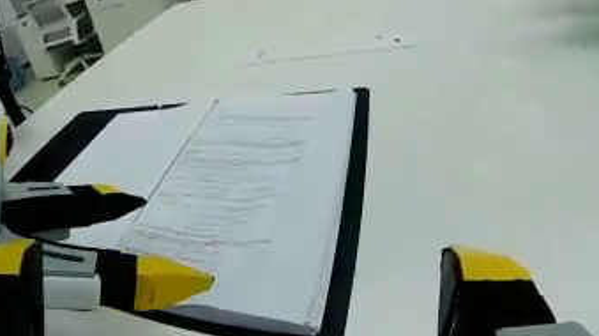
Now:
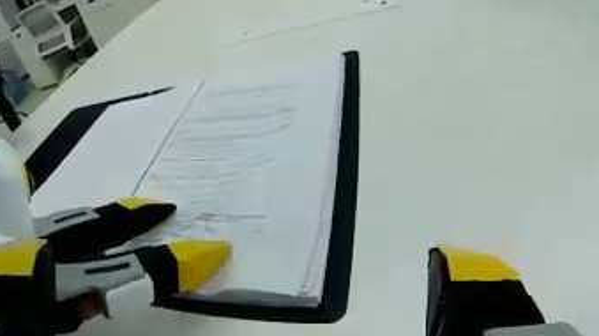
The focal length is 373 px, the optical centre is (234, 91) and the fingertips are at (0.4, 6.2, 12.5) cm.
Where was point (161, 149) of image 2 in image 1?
[172, 166]
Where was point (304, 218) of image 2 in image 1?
[309, 249]
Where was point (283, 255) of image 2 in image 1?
[288, 283]
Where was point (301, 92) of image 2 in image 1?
[311, 126]
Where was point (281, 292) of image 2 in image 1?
[286, 320]
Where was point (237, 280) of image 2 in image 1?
[242, 304]
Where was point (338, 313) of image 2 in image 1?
out of view
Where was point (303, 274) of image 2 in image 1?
[307, 304]
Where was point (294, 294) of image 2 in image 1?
[298, 323]
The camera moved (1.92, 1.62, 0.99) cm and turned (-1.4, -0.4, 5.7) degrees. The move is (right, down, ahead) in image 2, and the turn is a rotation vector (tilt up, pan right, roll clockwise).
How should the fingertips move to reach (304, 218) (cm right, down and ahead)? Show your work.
Match in image 1: (309, 249)
Lens distortion: too large to triangulate
Depth ~ 23.6 cm
Right of the camera ~ 4.7 cm
Down from the camera ~ 8.5 cm
From the fingertips = (right, down, depth) - fingertips = (4.7, 8.5, 23.6) - (0.4, 6.2, 12.5) = (4.3, 2.3, 11.1) cm
Would the fingertips close on that exact spot? no
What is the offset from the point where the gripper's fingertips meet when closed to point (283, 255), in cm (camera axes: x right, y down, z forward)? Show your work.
Match in image 1: (288, 283)
Lens distortion: too large to triangulate
Depth ~ 21.5 cm
Right of the camera ~ 3.1 cm
Down from the camera ~ 10.2 cm
From the fingertips = (right, down, depth) - fingertips = (3.1, 10.2, 21.5) - (0.4, 6.2, 12.5) = (2.7, 4.0, 9.0) cm
Would the fingertips close on that exact spot? no
